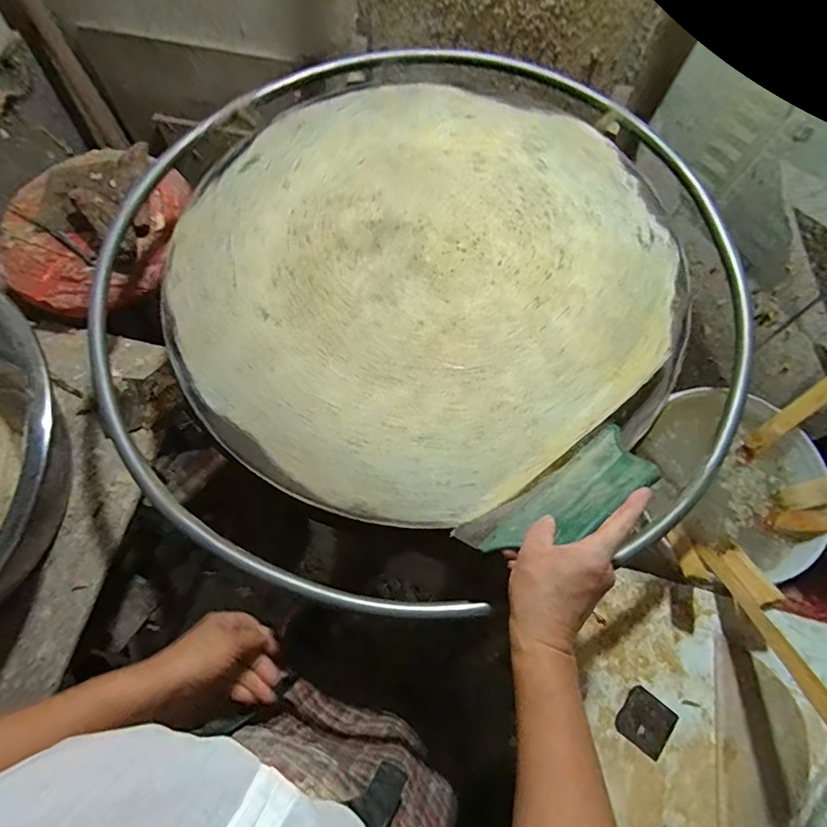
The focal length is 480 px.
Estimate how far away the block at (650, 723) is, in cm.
59.9
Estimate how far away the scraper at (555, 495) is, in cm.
44.9
